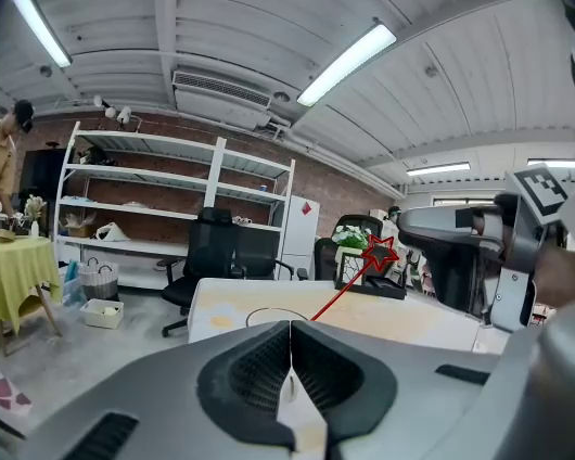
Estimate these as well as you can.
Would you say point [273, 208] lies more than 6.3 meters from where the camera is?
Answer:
No.
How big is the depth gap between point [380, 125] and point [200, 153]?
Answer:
0.29 meters.
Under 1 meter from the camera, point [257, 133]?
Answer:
No.
